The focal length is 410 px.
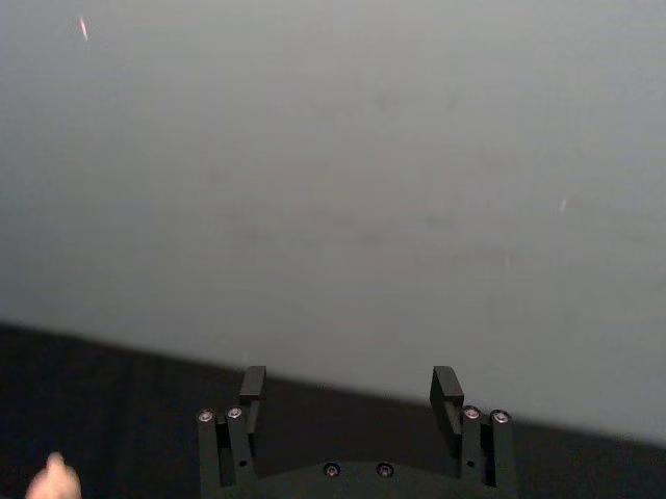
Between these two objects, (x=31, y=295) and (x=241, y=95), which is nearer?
(x=241, y=95)

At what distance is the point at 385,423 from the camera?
378 millimetres

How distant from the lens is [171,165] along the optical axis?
41.8cm

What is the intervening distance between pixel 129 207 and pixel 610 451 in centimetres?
51.8

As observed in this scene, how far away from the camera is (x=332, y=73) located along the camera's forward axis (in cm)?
34.2

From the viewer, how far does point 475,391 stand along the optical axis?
1.296ft

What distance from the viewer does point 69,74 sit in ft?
1.376

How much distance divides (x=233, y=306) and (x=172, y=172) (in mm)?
156

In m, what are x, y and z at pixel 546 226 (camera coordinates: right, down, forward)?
(0.175, -0.019, 0.331)

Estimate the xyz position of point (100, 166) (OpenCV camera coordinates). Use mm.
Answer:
(-252, -91, 445)

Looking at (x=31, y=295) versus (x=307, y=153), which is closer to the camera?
(x=307, y=153)

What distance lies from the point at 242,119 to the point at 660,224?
35.3 centimetres

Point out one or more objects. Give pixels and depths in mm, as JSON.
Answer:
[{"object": "wall", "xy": [334, 156], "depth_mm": 364}]

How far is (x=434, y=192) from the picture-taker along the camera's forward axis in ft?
1.145

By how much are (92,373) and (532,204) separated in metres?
0.480

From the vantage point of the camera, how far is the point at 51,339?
20.64 inches

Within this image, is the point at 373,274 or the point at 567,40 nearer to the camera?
the point at 567,40

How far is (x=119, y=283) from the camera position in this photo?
1.611 ft
